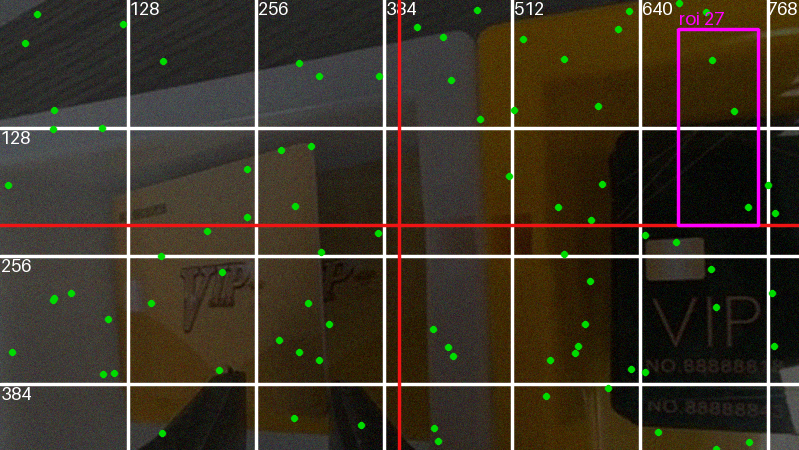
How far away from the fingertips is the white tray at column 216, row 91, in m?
0.061 m

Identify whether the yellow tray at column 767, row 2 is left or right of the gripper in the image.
Right

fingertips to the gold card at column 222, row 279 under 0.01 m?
Nope

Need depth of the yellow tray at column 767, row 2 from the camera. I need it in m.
0.112 m

